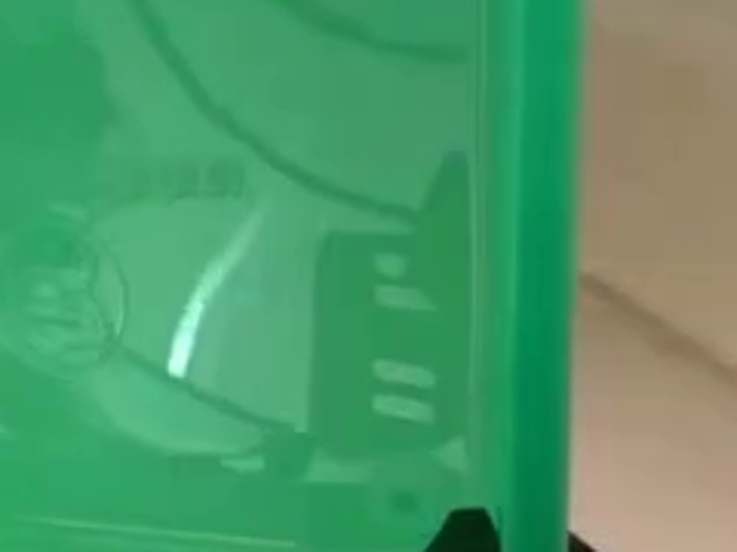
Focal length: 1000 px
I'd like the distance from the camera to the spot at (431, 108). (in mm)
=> About 179mm
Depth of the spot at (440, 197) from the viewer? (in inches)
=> About 7.1in
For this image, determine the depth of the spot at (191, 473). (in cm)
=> About 20.5cm
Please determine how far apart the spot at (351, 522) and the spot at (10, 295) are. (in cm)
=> About 8.7cm
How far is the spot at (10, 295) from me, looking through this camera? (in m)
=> About 0.214m
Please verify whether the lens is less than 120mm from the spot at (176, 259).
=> No
